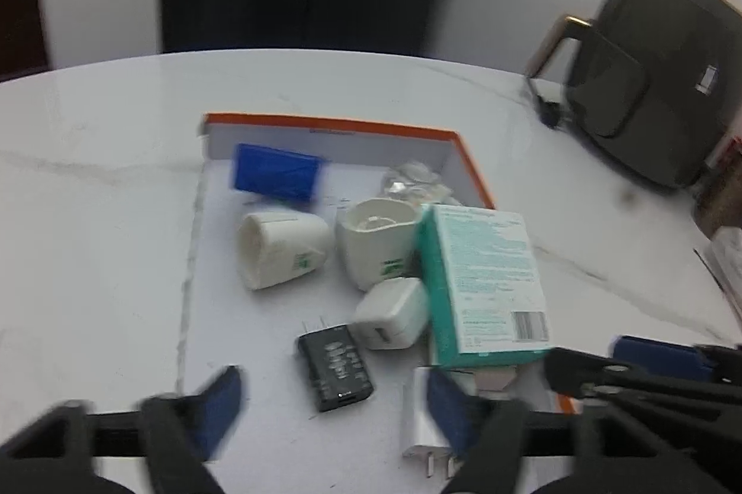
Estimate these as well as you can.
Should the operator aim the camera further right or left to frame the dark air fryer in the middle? right
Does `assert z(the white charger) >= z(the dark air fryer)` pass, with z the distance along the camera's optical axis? no
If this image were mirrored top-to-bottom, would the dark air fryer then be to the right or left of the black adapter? right
